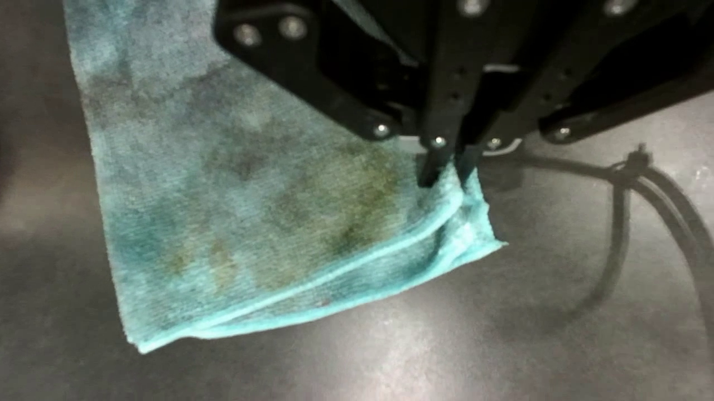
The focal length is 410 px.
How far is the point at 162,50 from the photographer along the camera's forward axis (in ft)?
0.59

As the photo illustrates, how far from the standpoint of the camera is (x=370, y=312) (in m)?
0.17

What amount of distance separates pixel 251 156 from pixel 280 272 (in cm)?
5.0

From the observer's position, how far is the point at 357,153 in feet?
0.54

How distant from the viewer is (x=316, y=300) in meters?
0.16

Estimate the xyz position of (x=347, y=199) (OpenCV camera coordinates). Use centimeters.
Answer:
(-0.5, -0.1, 16.2)

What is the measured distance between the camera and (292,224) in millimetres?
165

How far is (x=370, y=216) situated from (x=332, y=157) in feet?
0.10

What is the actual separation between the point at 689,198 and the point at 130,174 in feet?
0.73

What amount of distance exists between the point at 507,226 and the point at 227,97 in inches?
5.06

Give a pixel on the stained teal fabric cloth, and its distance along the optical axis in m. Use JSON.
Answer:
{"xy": [268, 189], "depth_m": 0.169}

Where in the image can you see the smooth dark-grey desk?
(346, 361)

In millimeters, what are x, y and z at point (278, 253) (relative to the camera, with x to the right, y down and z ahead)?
(-32, 20, 164)

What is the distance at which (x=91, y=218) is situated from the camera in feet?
0.66

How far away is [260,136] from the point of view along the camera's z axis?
0.563 ft

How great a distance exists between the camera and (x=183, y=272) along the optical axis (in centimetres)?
17.0
